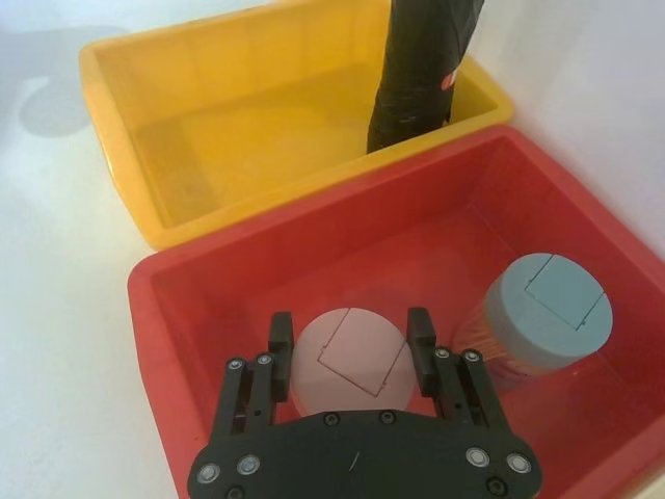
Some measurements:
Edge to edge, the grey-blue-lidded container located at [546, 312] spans 0.051 m.
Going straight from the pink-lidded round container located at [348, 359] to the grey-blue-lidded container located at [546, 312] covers 0.087 m.
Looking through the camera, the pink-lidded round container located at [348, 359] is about 0.162 m away.
